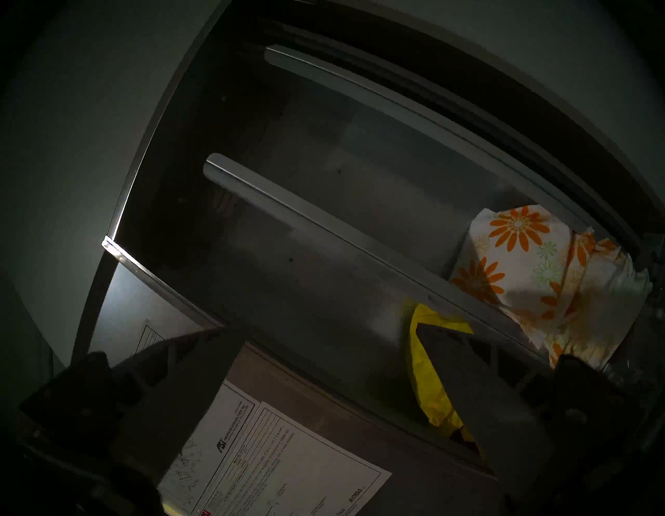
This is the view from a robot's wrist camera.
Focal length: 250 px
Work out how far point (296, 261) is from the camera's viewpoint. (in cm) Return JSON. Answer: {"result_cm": 29.5}
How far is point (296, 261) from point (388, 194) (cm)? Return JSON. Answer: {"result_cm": 12.8}
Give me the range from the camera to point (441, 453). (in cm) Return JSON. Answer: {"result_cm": 18.4}
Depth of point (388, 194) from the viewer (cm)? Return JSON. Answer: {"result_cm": 27.3}
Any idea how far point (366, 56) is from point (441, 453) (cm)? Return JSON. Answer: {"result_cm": 33.1}
